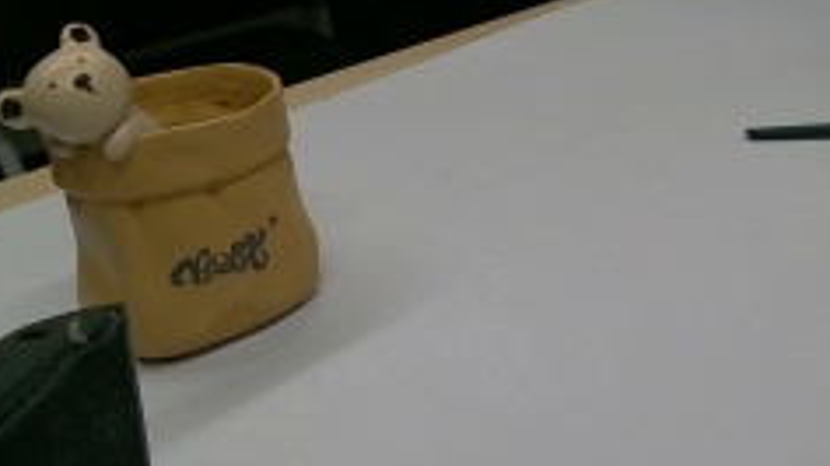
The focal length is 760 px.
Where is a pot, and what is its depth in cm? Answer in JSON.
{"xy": [187, 208], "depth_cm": 23.4}
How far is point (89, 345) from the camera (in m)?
0.077
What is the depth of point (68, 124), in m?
0.208
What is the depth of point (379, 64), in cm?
55.9
